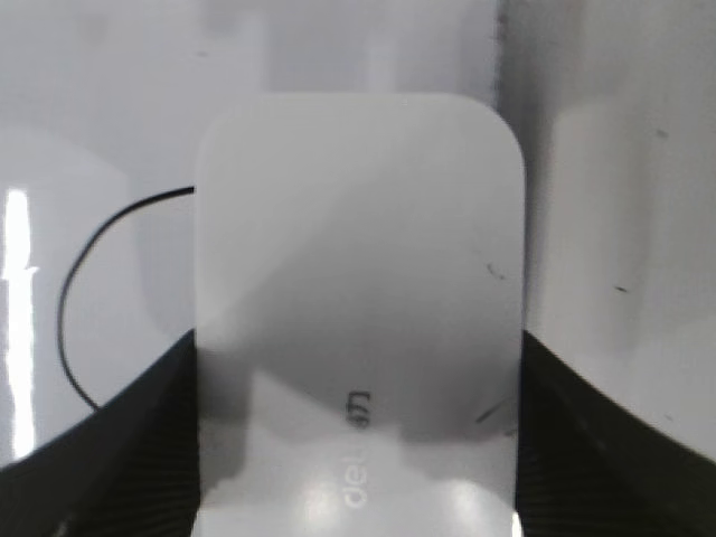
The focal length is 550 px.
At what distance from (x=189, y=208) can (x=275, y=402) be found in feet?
0.297

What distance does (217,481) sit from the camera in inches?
4.09

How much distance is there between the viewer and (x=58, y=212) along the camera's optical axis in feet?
0.571

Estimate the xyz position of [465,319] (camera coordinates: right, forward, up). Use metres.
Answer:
(0.019, 0.101, -0.013)

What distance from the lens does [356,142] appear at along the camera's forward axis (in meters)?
0.099

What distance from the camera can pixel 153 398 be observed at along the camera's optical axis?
0.087 meters

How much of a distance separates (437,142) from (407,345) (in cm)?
3.7

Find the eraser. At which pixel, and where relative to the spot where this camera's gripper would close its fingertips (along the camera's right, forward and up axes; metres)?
(358, 281), offset (0.001, -0.020, 0.019)

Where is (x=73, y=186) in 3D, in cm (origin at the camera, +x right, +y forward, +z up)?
(-9.0, 17.3, 1.9)

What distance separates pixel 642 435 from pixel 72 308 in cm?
16.7

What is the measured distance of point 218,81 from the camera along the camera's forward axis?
168mm

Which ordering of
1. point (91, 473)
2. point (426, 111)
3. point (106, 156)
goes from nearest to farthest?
point (91, 473) → point (426, 111) → point (106, 156)

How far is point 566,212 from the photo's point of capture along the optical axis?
0.593ft

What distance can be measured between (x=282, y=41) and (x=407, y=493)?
5.08 inches

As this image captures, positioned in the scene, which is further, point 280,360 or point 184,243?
point 184,243

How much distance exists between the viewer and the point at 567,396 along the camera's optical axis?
0.290 feet

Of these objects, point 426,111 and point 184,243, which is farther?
point 184,243

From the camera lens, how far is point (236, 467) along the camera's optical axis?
104 millimetres
